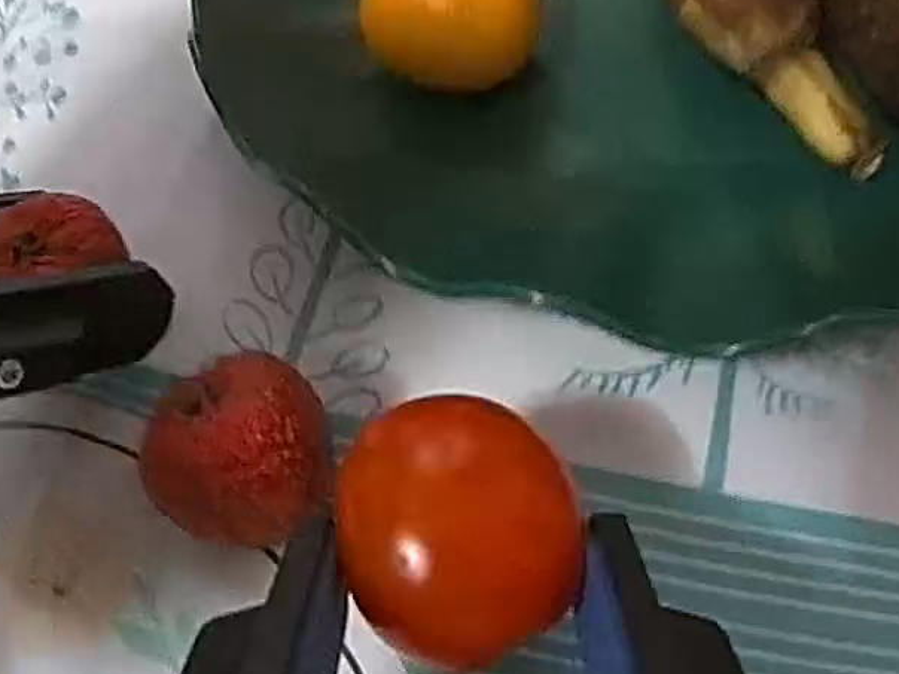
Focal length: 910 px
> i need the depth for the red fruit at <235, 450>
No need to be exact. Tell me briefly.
Estimated at 135 mm.
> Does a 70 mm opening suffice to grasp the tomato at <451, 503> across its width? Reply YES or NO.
YES
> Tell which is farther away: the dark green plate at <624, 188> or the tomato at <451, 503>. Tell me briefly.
It would be the dark green plate.
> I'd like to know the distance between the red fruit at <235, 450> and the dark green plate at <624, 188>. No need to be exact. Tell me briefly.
About 86 mm.
